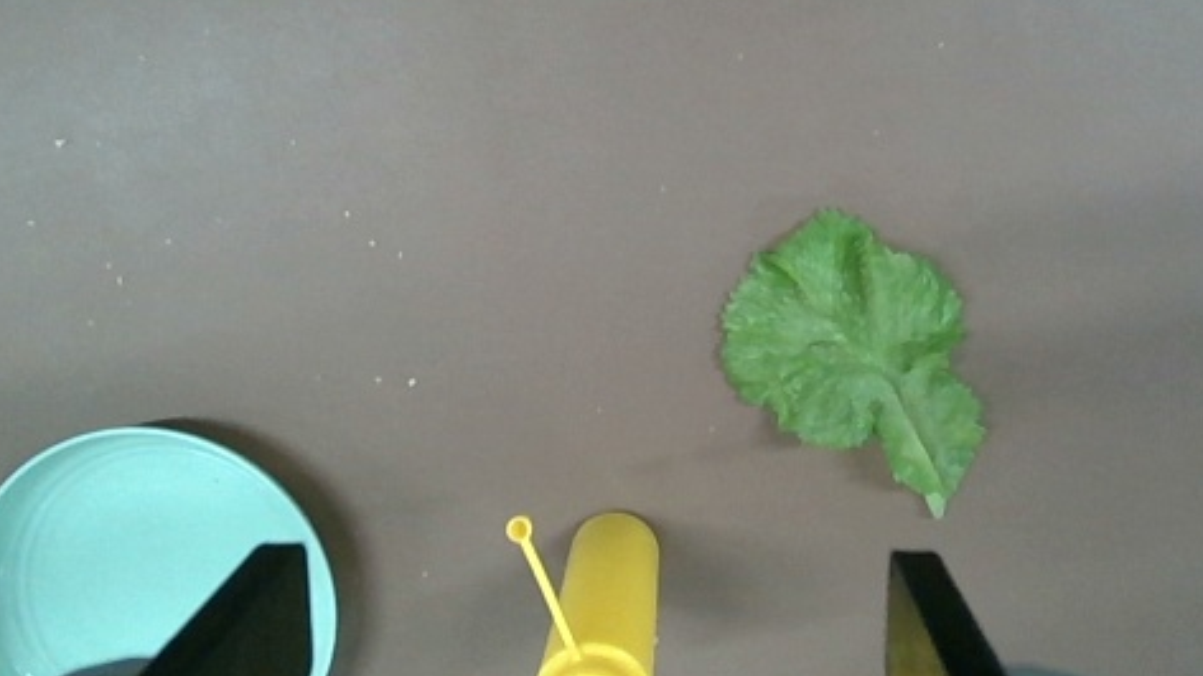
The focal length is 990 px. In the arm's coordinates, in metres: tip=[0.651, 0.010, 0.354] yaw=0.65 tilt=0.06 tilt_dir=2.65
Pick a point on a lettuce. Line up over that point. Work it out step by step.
Lettuce: pixel (853, 354)
Spot straight below the gripper: (663, 287)
Error right in the image ≈ 0.098 m
Error up in the image ≈ -0.034 m
Image right, in the arm's axes = (cos(yaw), sin(yaw)) = (cos(0.65), sin(0.65)) = (0.796, 0.605)
Image up, in the arm's axes = (-sin(yaw), cos(yaw)) = (-0.605, 0.796)
Move = error right × image right + error up × image up = 0.098 × (0.796, 0.605) + (-0.034) × (-0.605, 0.796) = (0.099, 0.032) m
Goal = tip + move = (0.651, 0.010) + (0.099, 0.032) = (0.750, 0.042) m
Length of the move = √(0.099² + 0.032²) = 0.104 m
Lined up before the move (within 0.02 m)? 0.104 ≥ 0.02, so no
